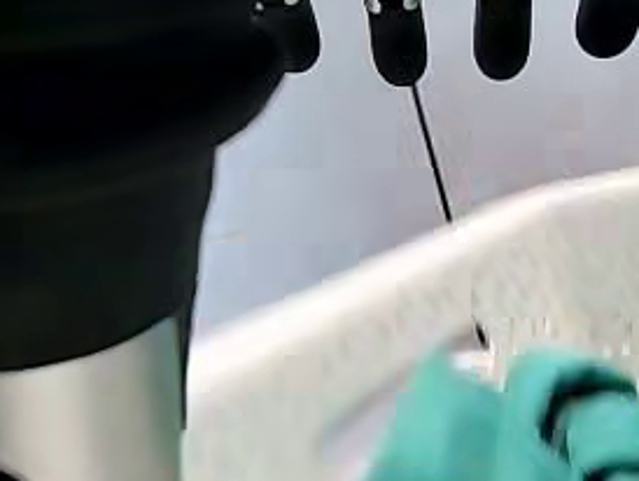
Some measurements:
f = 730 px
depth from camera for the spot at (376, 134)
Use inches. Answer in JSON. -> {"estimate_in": 23.3}
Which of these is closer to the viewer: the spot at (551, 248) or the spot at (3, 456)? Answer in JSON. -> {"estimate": "spot at (3, 456)"}
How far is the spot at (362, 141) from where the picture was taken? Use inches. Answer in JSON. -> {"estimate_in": 23.7}
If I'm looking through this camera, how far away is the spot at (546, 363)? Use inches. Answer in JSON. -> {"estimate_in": 8.5}
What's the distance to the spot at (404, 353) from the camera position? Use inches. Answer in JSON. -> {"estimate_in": 9.3}
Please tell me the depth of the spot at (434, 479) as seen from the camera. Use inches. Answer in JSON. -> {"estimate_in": 6.1}
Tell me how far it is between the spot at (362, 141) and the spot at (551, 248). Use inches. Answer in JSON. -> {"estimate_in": 12.6}
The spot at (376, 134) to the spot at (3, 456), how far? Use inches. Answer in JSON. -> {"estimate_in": 21.3}
